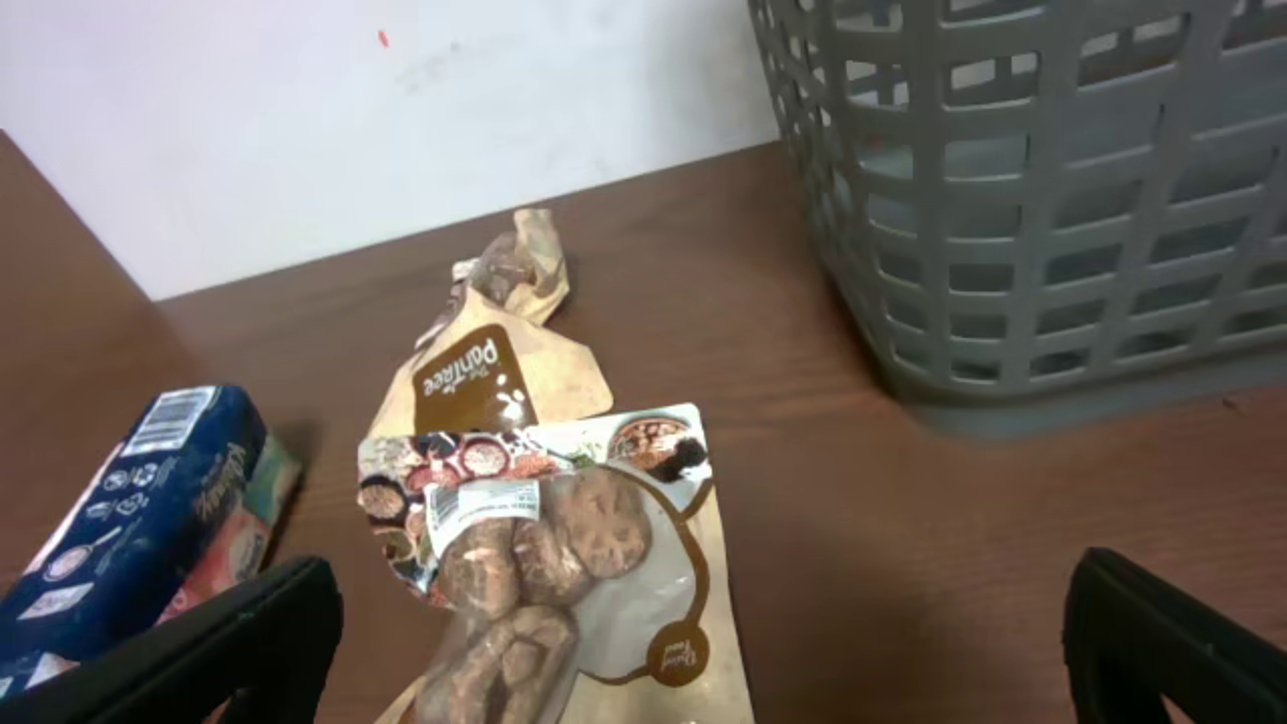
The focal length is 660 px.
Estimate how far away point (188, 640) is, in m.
0.069
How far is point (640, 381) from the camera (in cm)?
38.4
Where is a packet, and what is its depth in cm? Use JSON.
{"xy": [560, 541], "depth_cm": 25.8}
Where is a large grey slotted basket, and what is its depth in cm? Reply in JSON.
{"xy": [1034, 141], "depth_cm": 17.4}
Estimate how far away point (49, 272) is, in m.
0.605
